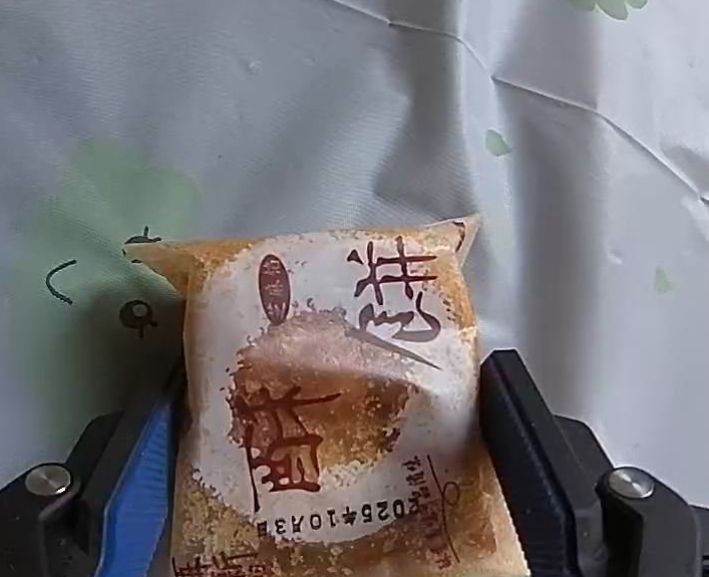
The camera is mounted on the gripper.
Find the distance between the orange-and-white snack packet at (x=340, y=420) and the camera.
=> Depth: 104 mm.
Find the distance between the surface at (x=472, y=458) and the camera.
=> Depth: 108 mm.
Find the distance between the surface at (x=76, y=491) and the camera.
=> Depth: 77 mm.
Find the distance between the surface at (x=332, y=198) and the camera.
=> Depth: 138 mm.
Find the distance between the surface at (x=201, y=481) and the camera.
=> Depth: 103 mm.
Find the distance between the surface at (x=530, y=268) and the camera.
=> Depth: 144 mm.
